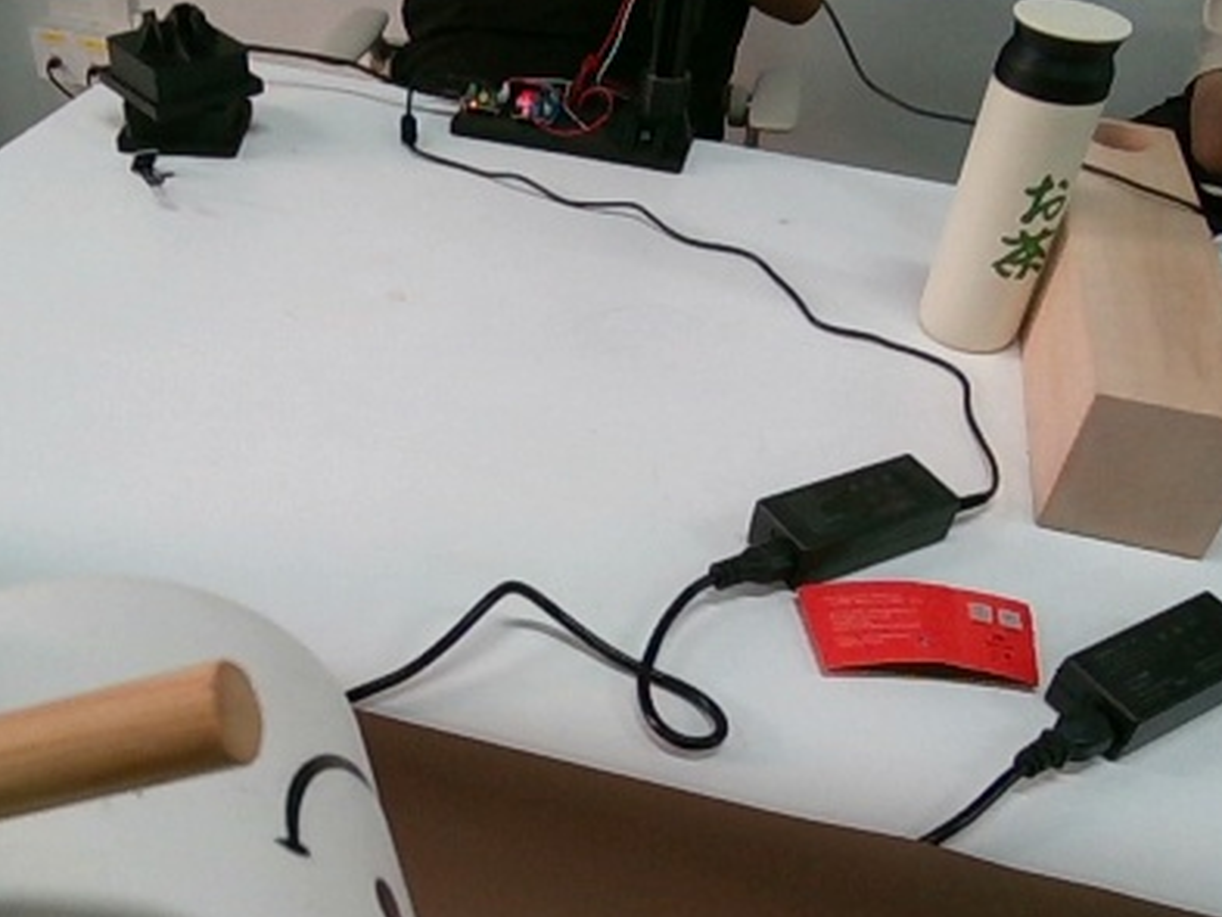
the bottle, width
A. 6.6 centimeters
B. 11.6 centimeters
A.
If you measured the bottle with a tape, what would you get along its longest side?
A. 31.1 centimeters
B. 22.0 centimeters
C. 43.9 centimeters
B.
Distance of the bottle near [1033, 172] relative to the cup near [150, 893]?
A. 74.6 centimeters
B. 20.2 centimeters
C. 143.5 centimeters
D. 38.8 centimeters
A.
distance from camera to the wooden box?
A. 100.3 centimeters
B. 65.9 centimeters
B.
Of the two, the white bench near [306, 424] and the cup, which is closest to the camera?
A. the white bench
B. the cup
B.
